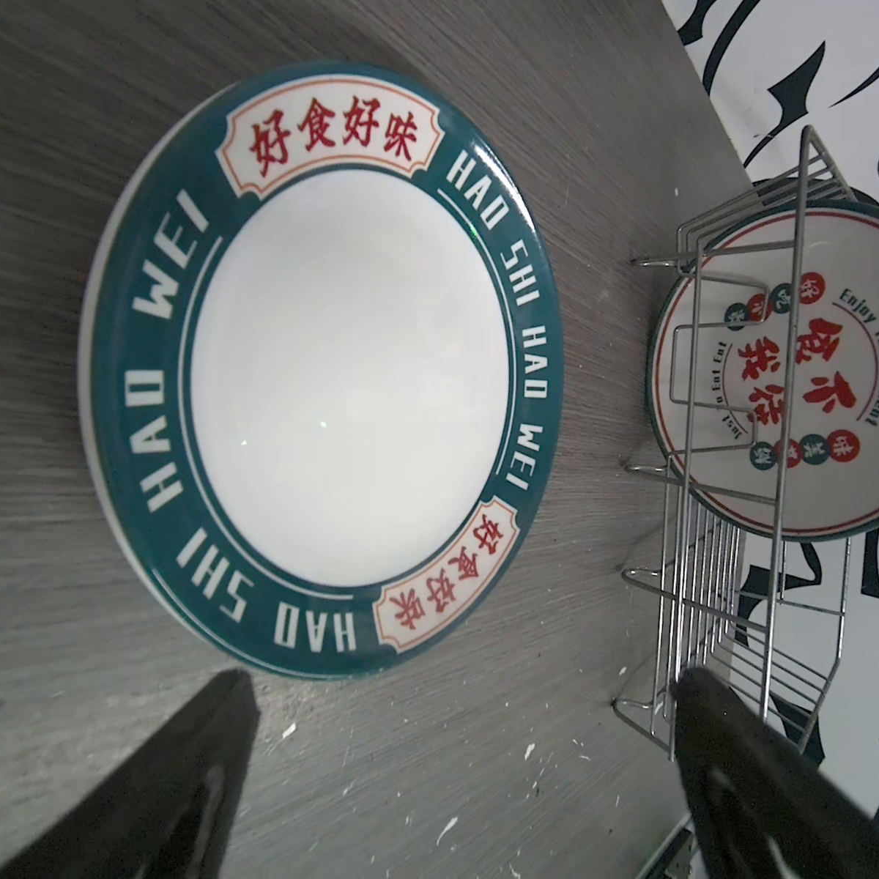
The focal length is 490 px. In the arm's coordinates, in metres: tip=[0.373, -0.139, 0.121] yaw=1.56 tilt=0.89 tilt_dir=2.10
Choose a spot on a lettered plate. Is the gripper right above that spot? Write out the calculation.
Lettered plate: at (320, 331)
Going straight down, the gripper lands at: (250, 583)
Gap right in the picture ≈ 0.030 m
Gap up in the picture ≈ 0.076 m
Picture right, in the arm's axes = (cos(yaw), sin(yaw)) = (cos(1.56), sin(1.56)) = (0.011, 1.000)
Picture up, in the arm's axes = (-sin(yaw), cos(yaw)) = (-1.000, 0.011)
Move = gap right × picture right + gap up × picture up = 0.030 × (0.011, 1.000) + 0.076 × (-1.000, 0.011) = (-0.076, 0.031) m
New position = tip + move = (0.373, -0.139) + (-0.076, 0.031) = (0.297, -0.108) m
Distance to move = √((-0.076)² + 0.031²) = 0.082 m
Lined up (within 0.02 m)? 0.082 ≥ 0.02, so no
